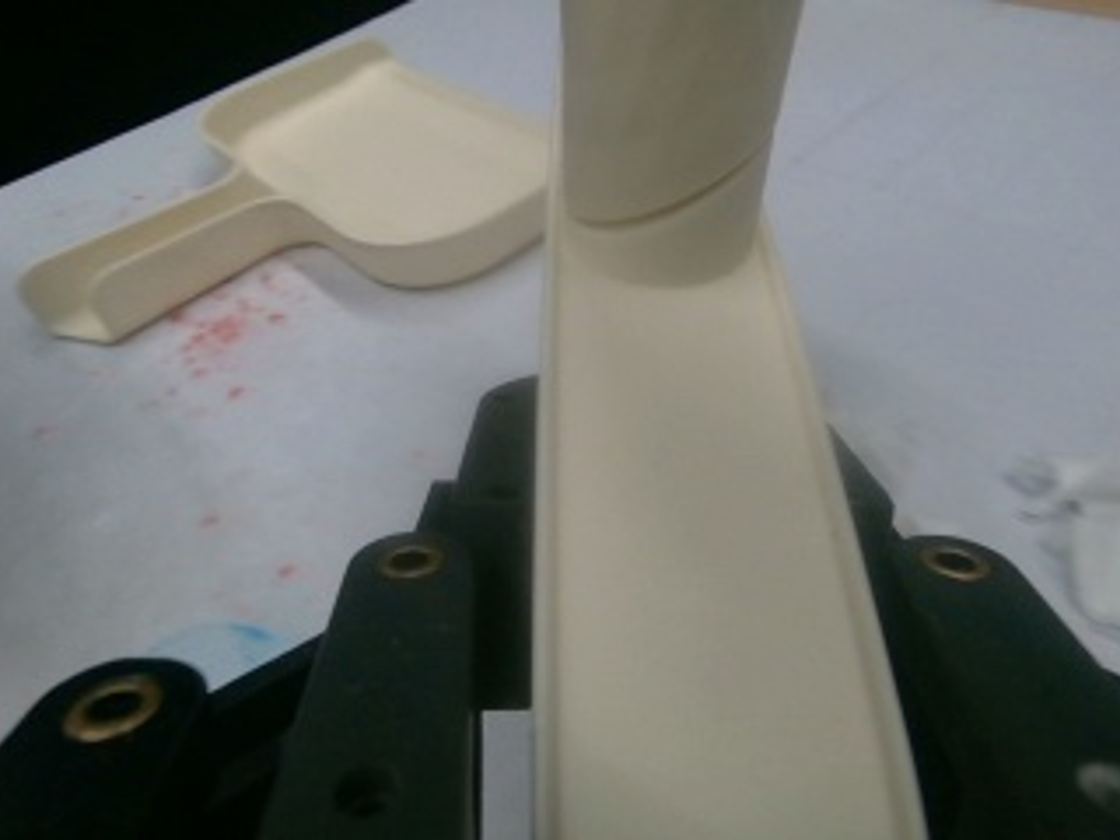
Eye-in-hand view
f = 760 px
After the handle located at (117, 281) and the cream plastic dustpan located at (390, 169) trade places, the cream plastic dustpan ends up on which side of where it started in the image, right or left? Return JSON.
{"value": "left"}
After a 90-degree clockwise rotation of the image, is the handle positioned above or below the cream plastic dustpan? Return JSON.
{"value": "above"}
